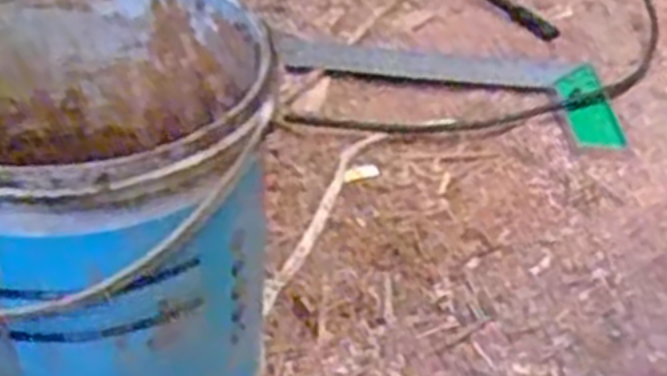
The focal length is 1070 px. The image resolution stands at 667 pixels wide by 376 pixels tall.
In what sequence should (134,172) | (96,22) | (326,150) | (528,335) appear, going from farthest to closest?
(326,150)
(528,335)
(96,22)
(134,172)

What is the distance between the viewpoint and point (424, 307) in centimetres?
60.7

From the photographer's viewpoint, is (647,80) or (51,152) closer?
(51,152)

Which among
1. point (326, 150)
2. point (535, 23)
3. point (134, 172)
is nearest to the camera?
point (134, 172)

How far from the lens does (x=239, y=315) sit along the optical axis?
0.489m

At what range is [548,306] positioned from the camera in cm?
64.3

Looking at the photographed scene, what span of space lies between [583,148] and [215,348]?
392 mm

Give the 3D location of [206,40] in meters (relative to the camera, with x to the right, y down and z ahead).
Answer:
(-0.063, -0.073, 0.530)

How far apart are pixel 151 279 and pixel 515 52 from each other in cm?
55.1

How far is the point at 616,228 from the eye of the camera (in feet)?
2.337

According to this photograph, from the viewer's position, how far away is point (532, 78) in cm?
86.8

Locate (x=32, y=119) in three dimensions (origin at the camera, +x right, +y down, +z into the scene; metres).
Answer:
(-0.158, -0.036, 0.560)

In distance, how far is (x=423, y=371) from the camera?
22.92 inches

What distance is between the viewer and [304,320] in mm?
603

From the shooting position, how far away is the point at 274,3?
0.922m

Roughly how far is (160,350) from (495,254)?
0.278 m

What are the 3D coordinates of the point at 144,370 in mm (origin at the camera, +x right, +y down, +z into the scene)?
(-81, 78, 456)

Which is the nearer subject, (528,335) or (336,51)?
(528,335)

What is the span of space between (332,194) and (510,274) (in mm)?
124

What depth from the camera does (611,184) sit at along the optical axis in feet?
2.463

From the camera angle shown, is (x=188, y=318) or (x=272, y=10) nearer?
(x=188, y=318)

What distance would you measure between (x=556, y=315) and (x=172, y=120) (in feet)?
0.834

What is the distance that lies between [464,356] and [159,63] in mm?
232
